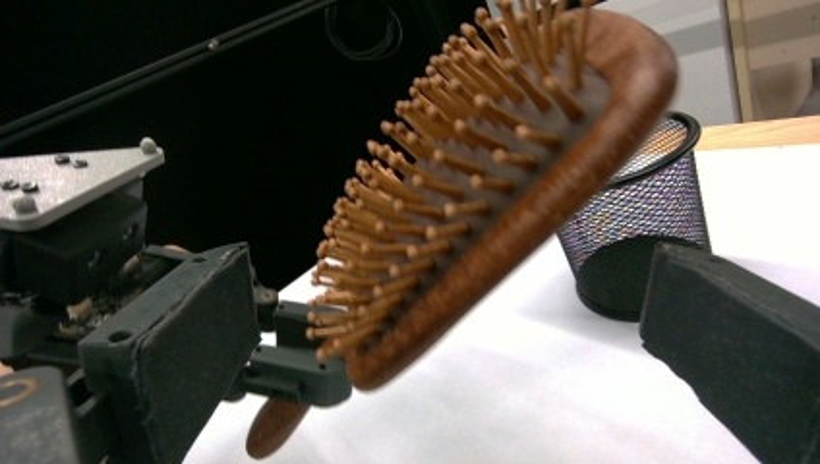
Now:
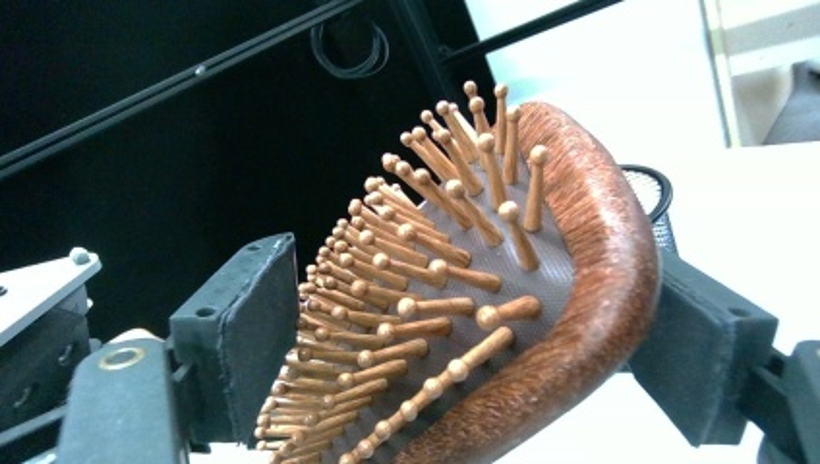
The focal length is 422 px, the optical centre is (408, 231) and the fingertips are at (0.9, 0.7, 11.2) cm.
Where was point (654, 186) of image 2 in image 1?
[679, 129]
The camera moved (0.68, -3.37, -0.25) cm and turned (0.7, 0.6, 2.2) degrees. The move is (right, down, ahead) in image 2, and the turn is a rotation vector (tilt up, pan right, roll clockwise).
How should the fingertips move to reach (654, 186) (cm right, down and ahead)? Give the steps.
Match in image 1: (679, 129)
Lens distortion: small
Corrected for the turn = (679, 129) rotated by (-0.7, -0.6, -2.2) degrees = (668, 125)
Shift in y = 125 − 186 = -61 px
Pixels from centre = 125 − 231 = -106 px
Depth = (focal length × move down − pixels from centre × move ahead) ÷ shift = (422 × (-3.37) − (-106) × (-0.25)) ÷ (-61) = (-1422.14 − 26.5) ÷ (-61) = -1448.64 ÷ (-61) = 23.7 cm
Right of the camera = (x − centre x) × depth ÷ focal length = (654 − 408) × 23.7 ÷ 422 = 13.8 cm
Down from the camera = (y − centre y) × depth ÷ focal length = (186 − 231) × 23.7 ÷ 422 = -2.5 cm
From the fingertips = (right, down, depth) − fingertips = (13.8, -2.5, 23.7) − (0.9, 0.7, 11.2) = (12.9, -3.2, 12.5) cm
Between the fingers? no
